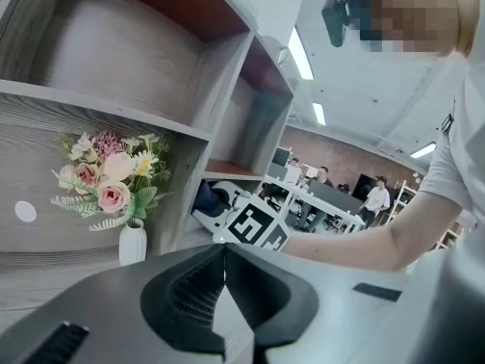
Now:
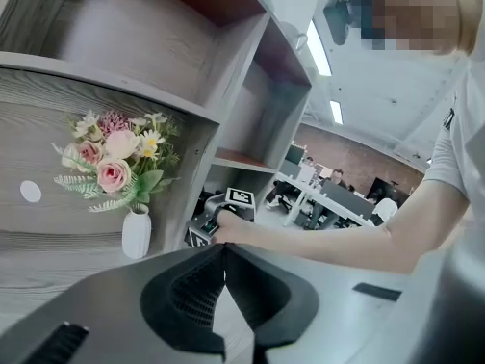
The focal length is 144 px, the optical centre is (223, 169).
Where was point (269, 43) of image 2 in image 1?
[253, 59]
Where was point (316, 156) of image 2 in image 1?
[301, 157]
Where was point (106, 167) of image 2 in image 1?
[106, 190]
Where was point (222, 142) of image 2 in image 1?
[211, 154]
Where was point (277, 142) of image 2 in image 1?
[263, 149]
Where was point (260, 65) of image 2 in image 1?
[245, 78]
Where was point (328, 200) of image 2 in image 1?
[316, 199]
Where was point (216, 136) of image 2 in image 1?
[205, 152]
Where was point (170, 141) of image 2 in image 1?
[162, 157]
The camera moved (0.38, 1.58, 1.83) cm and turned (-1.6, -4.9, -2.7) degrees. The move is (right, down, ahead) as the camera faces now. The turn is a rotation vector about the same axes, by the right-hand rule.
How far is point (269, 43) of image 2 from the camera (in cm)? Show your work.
Match in image 1: (253, 59)
Lens distortion: too large to triangulate
Estimated depth ≈ 24.2 cm
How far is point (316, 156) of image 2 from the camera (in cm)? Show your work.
Match in image 1: (301, 157)
Lens distortion: too large to triangulate
Estimated depth ≈ 399.0 cm
